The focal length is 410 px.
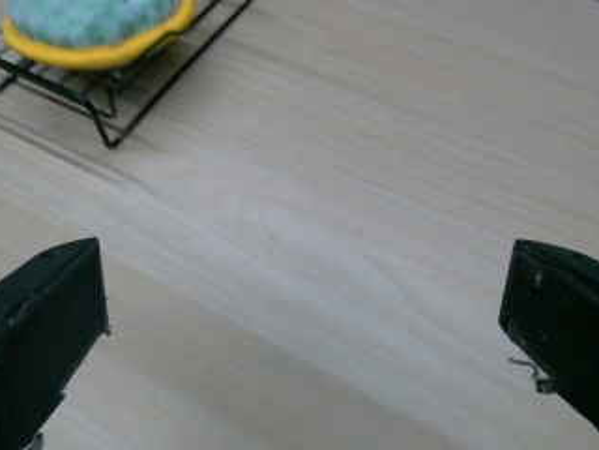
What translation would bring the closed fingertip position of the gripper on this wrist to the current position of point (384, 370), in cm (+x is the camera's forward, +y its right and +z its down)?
(9.6, 4.3, 6.7)

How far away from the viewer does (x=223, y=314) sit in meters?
0.215

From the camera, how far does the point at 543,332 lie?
8.1cm

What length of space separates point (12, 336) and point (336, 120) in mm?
259

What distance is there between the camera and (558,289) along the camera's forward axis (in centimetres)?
7.8

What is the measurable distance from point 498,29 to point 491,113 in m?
0.105

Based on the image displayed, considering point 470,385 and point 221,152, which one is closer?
point 470,385

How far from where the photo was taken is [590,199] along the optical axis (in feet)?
0.901

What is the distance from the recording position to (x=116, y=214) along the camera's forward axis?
0.237m

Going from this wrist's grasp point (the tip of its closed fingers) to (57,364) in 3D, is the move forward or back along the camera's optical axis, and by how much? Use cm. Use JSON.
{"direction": "back", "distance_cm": 4.4}

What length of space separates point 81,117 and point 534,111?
32.5 centimetres

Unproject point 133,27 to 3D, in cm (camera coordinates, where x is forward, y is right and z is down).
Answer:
(23.2, -9.8, -11.7)

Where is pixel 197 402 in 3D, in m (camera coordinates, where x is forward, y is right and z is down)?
(0.193, -0.049, 0.085)

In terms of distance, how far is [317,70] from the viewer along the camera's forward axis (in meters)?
0.315

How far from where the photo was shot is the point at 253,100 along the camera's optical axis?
293 millimetres

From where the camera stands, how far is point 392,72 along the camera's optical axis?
32.1 centimetres

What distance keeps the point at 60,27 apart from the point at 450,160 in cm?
25.5

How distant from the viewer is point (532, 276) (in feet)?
0.273

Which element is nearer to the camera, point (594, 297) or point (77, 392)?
point (594, 297)

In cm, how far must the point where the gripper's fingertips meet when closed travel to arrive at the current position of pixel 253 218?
13.5

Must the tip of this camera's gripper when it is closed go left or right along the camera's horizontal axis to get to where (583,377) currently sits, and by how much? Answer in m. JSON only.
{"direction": "right", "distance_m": 0.049}

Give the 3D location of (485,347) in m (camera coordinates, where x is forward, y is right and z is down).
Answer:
(0.220, 0.096, 0.064)

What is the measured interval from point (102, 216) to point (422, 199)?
198mm

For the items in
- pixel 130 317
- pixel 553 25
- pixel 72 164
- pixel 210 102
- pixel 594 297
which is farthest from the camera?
pixel 553 25

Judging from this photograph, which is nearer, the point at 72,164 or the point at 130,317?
the point at 130,317

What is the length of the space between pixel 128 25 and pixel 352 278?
19.7 cm

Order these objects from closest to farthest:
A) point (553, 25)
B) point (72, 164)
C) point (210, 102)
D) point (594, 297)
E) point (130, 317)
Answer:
1. point (594, 297)
2. point (130, 317)
3. point (72, 164)
4. point (210, 102)
5. point (553, 25)
